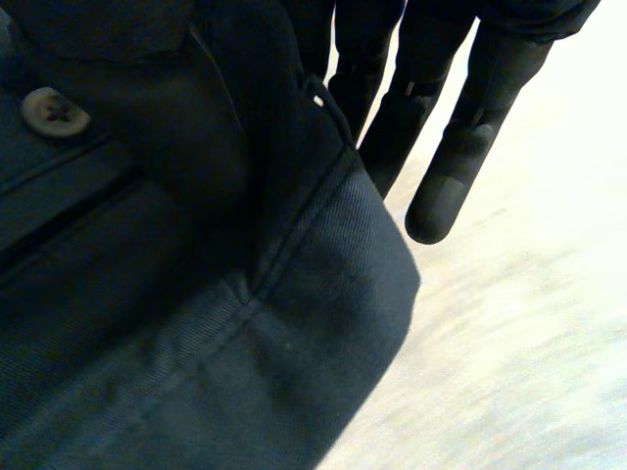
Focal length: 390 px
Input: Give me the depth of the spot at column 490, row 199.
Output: Approximately 54 centimeters.
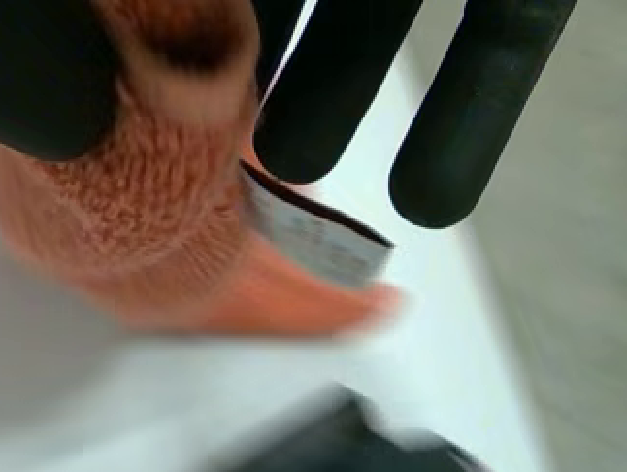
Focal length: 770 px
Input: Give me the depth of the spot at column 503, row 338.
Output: Approximately 67 centimeters.
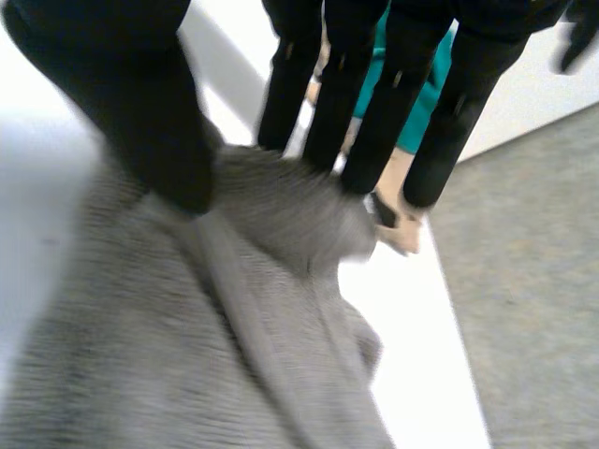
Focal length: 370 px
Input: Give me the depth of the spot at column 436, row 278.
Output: Approximately 69 centimeters.
